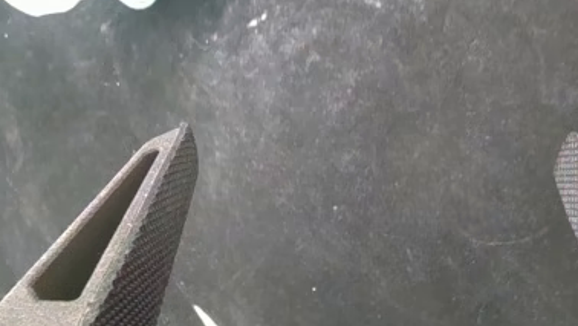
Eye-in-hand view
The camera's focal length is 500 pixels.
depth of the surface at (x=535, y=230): 0.18 m
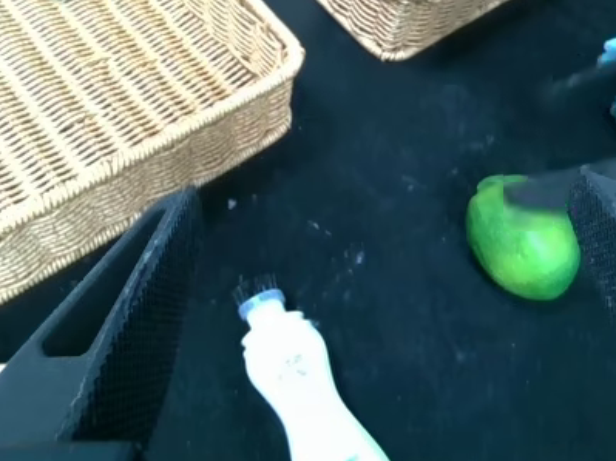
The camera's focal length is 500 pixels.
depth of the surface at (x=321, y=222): 0.33 m
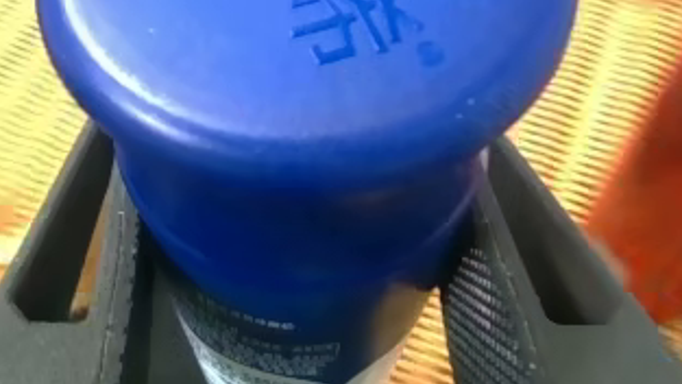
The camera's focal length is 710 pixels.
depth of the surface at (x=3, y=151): 0.36 m
